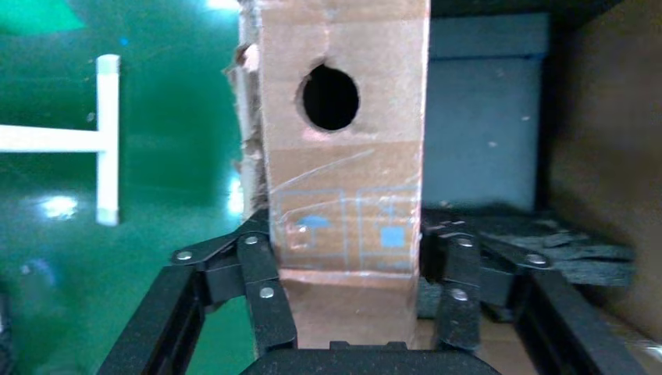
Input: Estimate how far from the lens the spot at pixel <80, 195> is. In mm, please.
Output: 423mm
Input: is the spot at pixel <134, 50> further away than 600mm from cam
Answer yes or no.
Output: No
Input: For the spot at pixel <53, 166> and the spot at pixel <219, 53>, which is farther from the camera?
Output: The spot at pixel <53, 166>
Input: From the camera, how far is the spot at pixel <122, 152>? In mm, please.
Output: 399mm
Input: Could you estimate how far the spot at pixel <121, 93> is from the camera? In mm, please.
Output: 381mm
